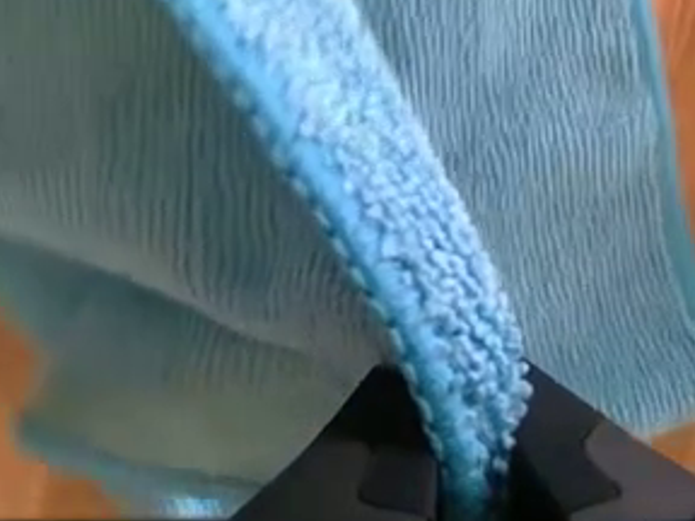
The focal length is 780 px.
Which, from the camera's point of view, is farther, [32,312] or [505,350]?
[32,312]

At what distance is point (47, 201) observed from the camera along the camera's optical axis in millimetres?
151

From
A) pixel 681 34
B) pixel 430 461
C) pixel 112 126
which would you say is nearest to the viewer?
pixel 430 461

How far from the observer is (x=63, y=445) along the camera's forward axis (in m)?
0.16

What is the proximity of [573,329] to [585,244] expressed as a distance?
0.02m

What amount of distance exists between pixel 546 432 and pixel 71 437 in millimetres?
118

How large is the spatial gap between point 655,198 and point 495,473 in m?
0.13

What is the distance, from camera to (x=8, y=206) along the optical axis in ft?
0.50

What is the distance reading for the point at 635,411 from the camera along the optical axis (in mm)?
187

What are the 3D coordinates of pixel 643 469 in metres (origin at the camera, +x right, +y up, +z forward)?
(0.025, -0.017, 0.065)

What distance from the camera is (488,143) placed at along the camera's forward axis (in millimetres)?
171

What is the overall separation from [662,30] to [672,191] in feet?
0.12

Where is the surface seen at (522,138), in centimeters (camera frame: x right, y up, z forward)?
(3.9, 2.7, 17.2)

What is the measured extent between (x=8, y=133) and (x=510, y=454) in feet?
0.39

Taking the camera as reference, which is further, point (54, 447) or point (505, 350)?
point (54, 447)

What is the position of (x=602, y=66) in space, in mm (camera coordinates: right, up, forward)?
(58, 44, 173)

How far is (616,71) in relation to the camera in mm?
173

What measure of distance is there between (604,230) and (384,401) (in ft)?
0.38

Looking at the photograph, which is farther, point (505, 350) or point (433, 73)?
point (433, 73)

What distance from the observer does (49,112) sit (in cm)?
15.0

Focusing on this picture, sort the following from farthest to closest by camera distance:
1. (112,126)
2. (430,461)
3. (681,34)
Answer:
(681,34) → (112,126) → (430,461)

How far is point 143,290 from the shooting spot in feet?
0.51

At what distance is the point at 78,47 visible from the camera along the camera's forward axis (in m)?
0.15
